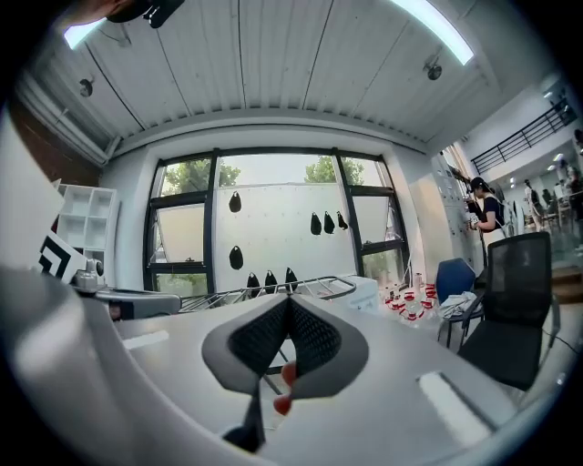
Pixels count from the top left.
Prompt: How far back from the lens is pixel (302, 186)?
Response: The estimated depth of pixel (302, 186) from the camera is 1736mm.

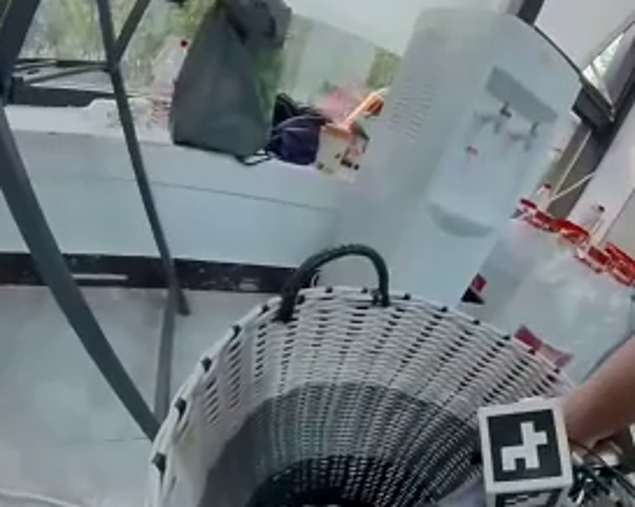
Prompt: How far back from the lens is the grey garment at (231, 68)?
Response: The estimated depth of the grey garment at (231, 68) from the camera is 794mm.

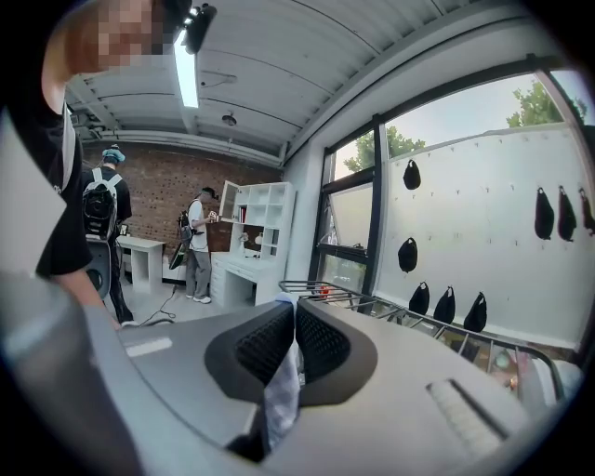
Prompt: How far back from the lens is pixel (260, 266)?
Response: The estimated depth of pixel (260, 266) from the camera is 1685mm.

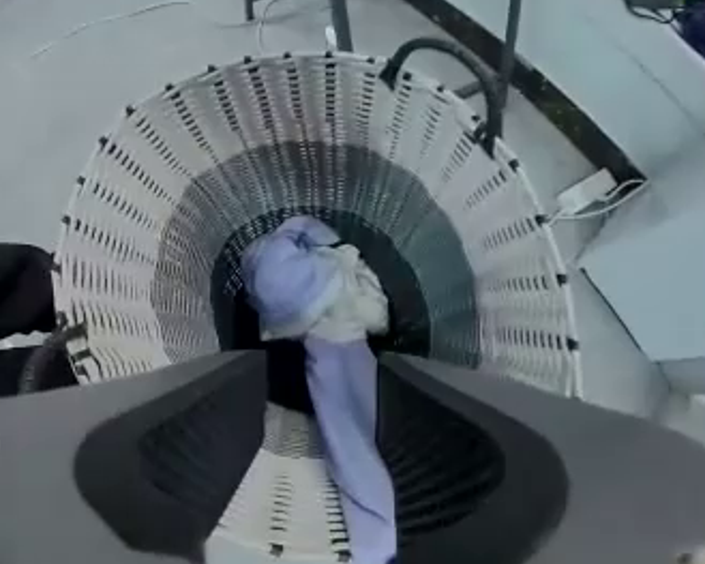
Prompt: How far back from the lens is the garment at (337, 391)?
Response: The estimated depth of the garment at (337, 391) from the camera is 428mm.

